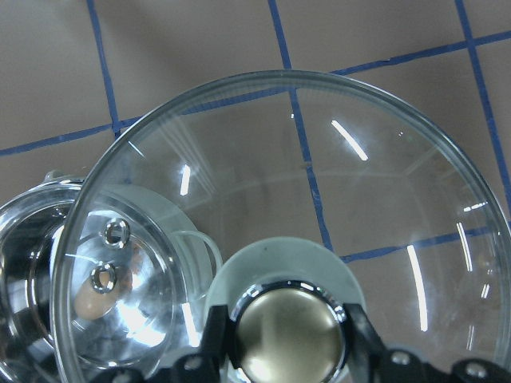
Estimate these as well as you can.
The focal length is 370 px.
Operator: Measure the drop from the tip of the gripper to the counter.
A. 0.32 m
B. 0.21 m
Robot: A
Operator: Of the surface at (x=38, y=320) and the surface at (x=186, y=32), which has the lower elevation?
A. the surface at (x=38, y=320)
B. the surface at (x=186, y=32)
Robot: B
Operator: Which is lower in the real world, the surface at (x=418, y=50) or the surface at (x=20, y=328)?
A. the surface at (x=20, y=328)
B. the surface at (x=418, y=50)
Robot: B
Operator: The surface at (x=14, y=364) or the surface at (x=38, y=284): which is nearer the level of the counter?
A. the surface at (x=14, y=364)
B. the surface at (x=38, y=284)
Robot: B
